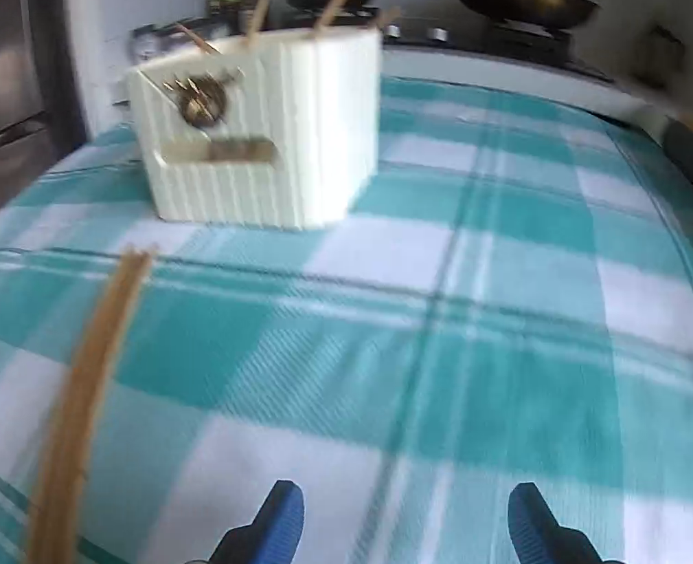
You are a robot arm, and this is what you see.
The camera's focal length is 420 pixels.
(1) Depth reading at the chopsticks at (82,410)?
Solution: The distance from the camera to the chopsticks at (82,410) is 6.8 inches.
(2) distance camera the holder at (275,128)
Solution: The distance between the lens and the holder at (275,128) is 9.4 inches.
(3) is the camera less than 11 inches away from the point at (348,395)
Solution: Yep.
